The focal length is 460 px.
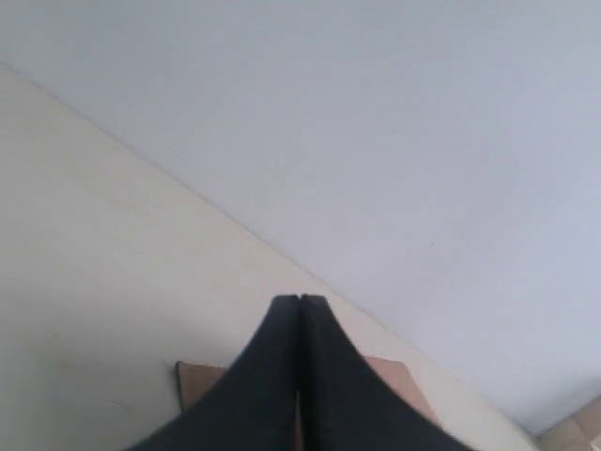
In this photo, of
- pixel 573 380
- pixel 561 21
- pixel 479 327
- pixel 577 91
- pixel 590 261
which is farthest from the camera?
pixel 573 380

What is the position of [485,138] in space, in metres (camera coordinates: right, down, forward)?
(0.262, -0.093, 0.653)

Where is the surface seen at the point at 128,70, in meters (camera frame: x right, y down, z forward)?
(-0.217, -0.170, 0.594)

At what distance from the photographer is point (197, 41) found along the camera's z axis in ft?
1.900

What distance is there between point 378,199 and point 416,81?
0.596 ft

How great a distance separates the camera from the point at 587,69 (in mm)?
607

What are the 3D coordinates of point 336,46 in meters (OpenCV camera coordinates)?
(0.048, -0.200, 0.587)

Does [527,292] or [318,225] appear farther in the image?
[527,292]

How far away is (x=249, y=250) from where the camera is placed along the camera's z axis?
26.30 inches

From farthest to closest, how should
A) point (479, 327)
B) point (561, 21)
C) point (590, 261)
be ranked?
point (479, 327) > point (590, 261) > point (561, 21)

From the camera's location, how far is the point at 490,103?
628mm

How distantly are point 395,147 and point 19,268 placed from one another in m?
0.479

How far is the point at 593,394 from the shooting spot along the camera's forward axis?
36.38 inches

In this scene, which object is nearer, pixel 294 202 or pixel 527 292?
pixel 294 202

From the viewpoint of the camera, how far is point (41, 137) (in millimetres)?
527

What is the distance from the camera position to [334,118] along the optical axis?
2.079ft

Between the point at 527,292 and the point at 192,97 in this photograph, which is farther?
the point at 527,292

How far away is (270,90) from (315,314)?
0.540 m

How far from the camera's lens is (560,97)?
62.5 cm

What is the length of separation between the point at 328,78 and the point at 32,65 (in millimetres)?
373

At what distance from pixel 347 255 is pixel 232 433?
696 millimetres

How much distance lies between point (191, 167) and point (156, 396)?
0.367 meters

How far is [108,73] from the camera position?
595mm
